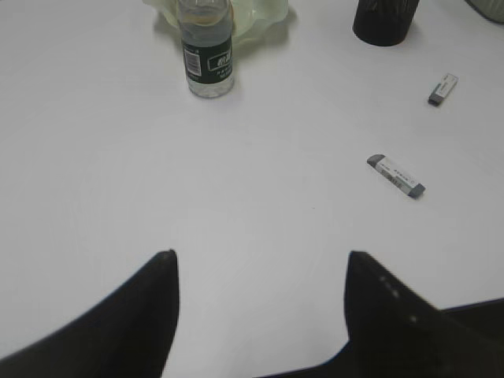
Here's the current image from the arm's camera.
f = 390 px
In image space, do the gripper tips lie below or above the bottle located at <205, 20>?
below
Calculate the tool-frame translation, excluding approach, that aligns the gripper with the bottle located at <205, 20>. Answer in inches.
left: 2.1 in, then up: 3.2 in
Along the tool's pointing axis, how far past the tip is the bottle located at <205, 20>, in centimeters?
33.8 cm
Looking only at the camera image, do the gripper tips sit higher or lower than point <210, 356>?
higher
